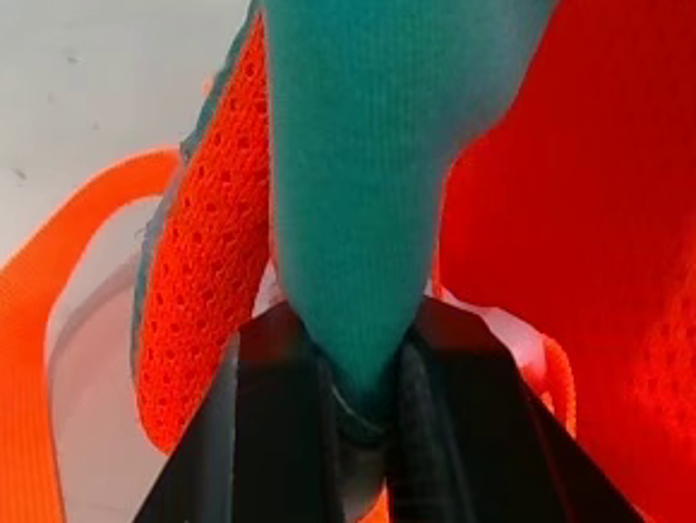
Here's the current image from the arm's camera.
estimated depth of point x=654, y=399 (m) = 0.129
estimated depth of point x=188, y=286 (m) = 0.094
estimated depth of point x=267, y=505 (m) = 0.064
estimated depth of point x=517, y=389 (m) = 0.074
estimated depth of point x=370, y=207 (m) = 0.074
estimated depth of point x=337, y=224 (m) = 0.075
